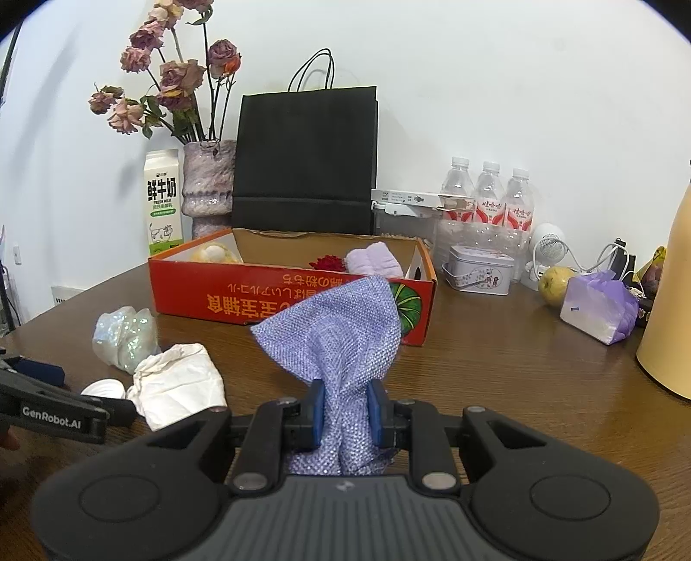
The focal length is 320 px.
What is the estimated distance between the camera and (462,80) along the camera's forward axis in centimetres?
48.0

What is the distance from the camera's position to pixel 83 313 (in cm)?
34.3

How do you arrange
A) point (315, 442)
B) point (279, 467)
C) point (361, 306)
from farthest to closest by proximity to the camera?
point (361, 306) > point (315, 442) > point (279, 467)

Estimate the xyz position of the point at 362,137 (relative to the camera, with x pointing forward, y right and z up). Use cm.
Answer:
(45.8, 2.6, 27.7)

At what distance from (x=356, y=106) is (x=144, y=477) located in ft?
1.76

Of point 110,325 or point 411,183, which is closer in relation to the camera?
point 110,325

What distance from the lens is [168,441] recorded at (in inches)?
2.74

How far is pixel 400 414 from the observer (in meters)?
0.10

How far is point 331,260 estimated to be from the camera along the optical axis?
18.80 inches

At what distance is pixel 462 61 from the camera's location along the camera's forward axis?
461 millimetres

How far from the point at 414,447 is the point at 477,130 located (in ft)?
2.09

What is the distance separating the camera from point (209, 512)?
44 mm

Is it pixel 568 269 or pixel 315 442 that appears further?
pixel 568 269

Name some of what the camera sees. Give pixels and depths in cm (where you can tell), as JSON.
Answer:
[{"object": "yellow jug", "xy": [669, 302]}, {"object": "tin", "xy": [478, 269], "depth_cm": 48.5}, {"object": "black paper bag", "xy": [306, 159], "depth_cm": 49.4}, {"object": "red cardboard box", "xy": [241, 297], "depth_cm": 32.7}, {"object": "purple mesh cloth", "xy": [341, 328]}, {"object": "purple bag", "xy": [600, 308], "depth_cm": 34.1}]

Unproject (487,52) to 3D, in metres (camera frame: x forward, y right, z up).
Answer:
(0.440, 0.285, 0.524)

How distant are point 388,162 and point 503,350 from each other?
430 mm

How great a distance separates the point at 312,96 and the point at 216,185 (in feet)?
0.78

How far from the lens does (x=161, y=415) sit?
18.8cm
